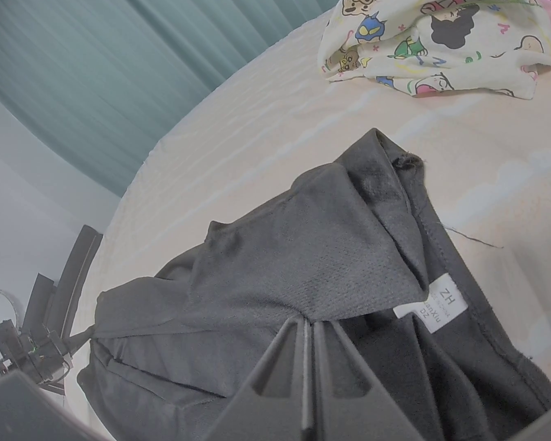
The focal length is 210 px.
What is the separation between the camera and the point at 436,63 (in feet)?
0.379

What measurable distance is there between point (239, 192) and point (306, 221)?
0.132 meters

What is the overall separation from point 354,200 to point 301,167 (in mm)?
93

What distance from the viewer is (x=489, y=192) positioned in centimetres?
8.0

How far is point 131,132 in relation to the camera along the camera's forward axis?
160.9cm

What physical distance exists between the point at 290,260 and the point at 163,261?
9.45 inches

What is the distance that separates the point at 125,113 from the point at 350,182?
6.719ft

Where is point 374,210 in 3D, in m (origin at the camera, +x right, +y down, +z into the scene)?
(0.055, -0.005, 0.109)

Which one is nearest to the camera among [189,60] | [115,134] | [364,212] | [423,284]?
[423,284]

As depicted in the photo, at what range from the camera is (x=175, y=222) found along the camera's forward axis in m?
0.328

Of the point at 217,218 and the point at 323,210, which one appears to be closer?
the point at 323,210

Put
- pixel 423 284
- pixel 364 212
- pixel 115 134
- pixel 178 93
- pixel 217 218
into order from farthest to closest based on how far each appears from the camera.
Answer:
pixel 115 134, pixel 178 93, pixel 217 218, pixel 364 212, pixel 423 284

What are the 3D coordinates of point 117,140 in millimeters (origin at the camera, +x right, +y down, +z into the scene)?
(-1482, -698, 1654)

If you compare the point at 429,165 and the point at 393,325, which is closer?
the point at 393,325

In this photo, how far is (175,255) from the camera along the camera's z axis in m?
0.272

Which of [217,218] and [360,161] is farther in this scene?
[217,218]

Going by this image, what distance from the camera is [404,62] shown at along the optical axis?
0.140m

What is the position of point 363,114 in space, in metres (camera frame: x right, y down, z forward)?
(0.082, -0.100, 0.174)

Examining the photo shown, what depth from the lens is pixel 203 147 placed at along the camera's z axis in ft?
1.489

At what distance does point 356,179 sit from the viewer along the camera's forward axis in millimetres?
124

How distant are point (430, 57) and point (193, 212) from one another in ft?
1.080

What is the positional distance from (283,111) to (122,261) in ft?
1.560

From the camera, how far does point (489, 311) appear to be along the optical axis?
0.199 feet
